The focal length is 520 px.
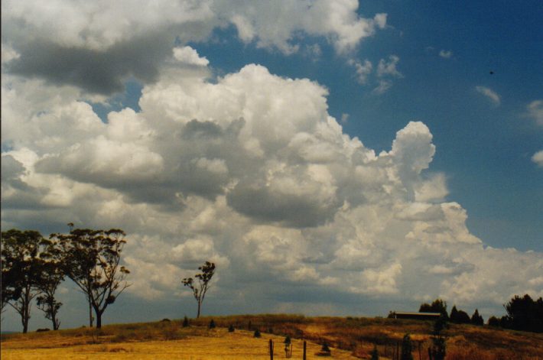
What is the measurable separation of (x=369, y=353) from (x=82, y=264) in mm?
47735

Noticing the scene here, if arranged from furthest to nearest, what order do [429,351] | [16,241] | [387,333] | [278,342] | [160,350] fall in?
[16,241]
[387,333]
[278,342]
[160,350]
[429,351]

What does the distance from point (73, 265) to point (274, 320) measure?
3135 cm

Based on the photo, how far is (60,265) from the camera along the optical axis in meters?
78.9

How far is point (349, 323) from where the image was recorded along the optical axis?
7419 cm

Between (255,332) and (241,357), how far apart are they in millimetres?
16143

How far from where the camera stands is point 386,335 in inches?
2499

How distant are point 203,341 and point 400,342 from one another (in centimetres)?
2294

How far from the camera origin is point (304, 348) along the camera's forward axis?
34656 millimetres

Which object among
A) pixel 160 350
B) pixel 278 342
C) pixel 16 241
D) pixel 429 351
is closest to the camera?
pixel 429 351

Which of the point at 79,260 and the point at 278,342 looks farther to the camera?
the point at 79,260

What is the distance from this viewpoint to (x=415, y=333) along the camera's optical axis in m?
64.6

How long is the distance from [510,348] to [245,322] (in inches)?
1322

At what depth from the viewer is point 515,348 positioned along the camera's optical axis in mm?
59000

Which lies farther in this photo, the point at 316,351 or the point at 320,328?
the point at 320,328

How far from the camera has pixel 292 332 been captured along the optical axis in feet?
209

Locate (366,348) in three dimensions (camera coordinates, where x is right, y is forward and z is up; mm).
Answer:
(9890, 53531, -17476)

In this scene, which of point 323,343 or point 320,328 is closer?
point 323,343

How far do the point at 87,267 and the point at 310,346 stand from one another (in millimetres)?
41138

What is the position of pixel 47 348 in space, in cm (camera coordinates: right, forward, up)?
(-2040, 4700, -1541)

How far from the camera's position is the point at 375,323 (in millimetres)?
75500

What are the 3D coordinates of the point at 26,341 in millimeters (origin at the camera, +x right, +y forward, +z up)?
(-27109, 57000, -17847)

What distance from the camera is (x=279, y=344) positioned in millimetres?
52281
